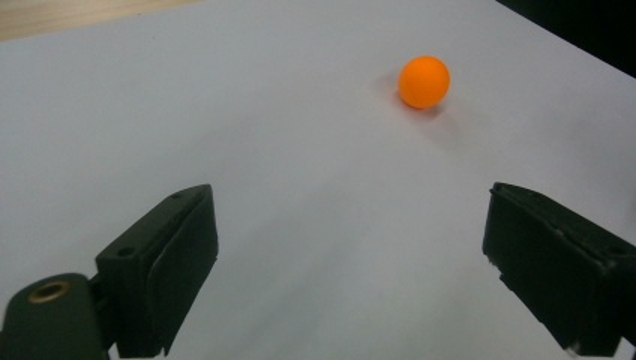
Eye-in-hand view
### What gripper opening do I need for the orange ball at (425, 75)? Measure in centimetres. Number only.
3.8

### How far away from the viewer does the orange ball at (425, 75) sit? Measure in centimetres. Number only.
24.4

